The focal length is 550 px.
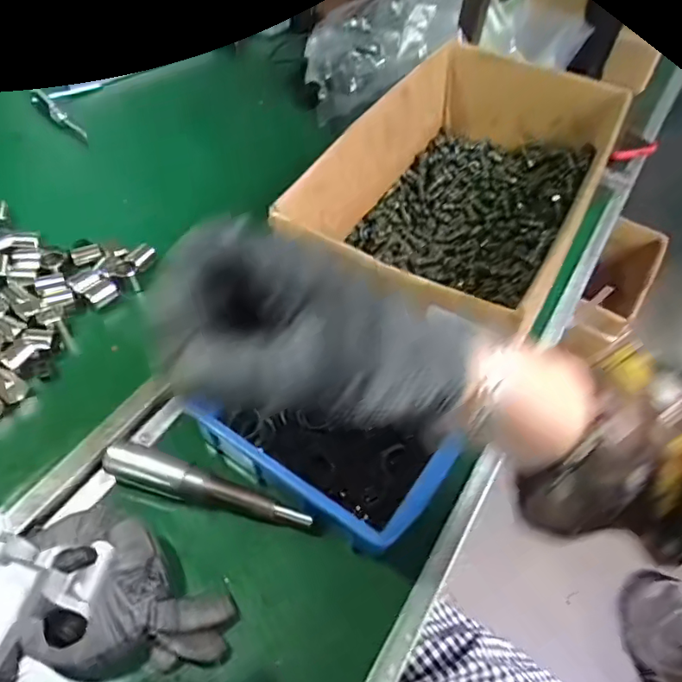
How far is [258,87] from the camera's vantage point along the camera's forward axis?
855 mm

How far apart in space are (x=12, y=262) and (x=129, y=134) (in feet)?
1.164

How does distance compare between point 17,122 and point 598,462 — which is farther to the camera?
point 17,122

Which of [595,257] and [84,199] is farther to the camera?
[84,199]

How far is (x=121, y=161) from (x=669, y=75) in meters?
0.987

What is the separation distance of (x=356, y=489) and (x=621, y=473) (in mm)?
211

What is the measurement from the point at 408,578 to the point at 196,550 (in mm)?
162

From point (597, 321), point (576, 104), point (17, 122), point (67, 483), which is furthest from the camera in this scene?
point (597, 321)

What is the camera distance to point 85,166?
0.843 meters

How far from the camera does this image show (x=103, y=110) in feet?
2.685

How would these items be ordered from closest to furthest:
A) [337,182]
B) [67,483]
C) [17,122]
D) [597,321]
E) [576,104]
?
1. [67,483]
2. [337,182]
3. [576,104]
4. [17,122]
5. [597,321]

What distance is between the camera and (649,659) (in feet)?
0.763

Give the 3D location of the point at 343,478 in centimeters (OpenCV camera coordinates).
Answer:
(0.2, 10.7, 42.6)

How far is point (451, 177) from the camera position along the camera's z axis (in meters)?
0.687

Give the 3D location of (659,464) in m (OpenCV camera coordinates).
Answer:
(0.153, 0.059, 0.263)

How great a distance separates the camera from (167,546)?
41.5 cm

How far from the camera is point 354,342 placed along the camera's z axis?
21.1 cm

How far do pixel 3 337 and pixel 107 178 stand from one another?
420 millimetres

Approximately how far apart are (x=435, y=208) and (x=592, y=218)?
21.5 cm

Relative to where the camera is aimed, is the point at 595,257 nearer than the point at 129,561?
No

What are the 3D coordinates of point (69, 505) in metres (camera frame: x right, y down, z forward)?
(-0.217, 0.132, 0.439)

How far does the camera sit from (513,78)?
654 mm

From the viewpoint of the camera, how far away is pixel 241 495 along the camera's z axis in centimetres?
43.4
